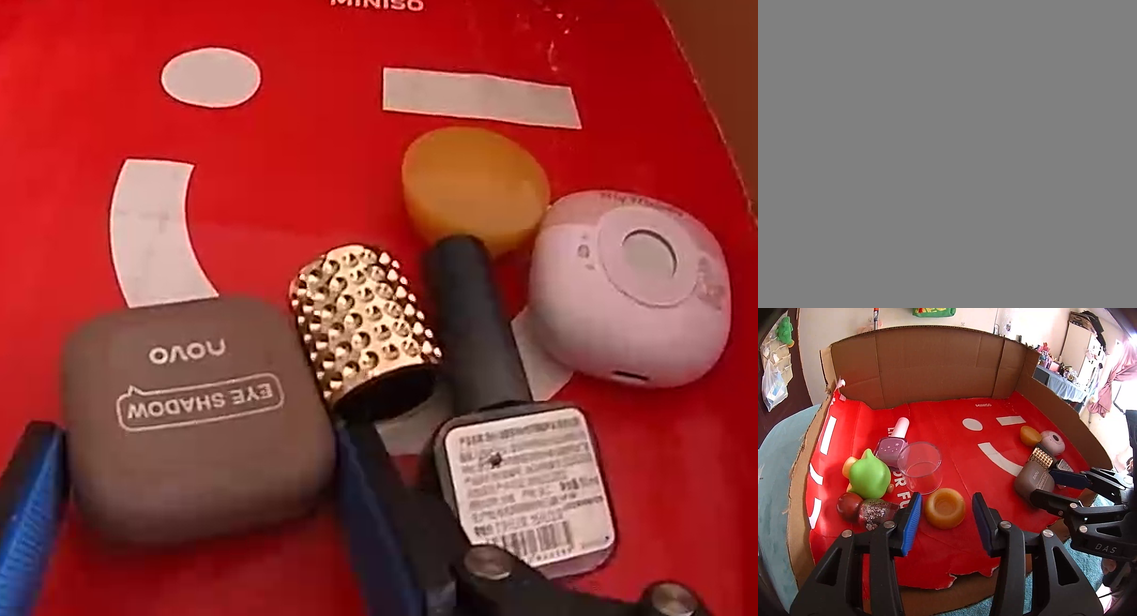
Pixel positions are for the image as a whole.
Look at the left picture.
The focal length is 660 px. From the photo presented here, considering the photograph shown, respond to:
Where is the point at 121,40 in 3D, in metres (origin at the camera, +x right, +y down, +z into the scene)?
(-0.087, -0.095, 0.204)

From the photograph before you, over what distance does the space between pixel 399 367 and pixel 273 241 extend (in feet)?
0.194

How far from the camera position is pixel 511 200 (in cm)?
15.6

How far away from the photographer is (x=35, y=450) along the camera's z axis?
9.4 cm

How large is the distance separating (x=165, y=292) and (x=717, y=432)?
0.135 m

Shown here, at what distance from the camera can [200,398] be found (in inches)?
4.30

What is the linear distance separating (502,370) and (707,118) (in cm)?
10.6

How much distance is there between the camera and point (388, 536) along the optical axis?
0.091 meters

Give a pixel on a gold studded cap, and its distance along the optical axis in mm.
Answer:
(363, 331), 123 mm

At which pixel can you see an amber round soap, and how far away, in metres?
(476, 181), 0.158 metres

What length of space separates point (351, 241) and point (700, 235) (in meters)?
0.088

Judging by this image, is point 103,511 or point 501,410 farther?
point 501,410

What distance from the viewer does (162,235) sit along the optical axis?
158mm

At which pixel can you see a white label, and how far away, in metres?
(519, 460), 0.116 metres

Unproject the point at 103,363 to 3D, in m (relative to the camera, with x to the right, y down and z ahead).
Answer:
(-0.049, 0.011, 0.111)

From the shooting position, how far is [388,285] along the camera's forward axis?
13.1 cm

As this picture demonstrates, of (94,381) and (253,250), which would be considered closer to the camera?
(94,381)

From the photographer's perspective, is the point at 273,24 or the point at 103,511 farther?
the point at 273,24

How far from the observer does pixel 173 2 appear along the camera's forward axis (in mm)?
218

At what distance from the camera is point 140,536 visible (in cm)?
9.8

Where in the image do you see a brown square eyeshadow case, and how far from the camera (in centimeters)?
(192, 427), 10.5 centimeters
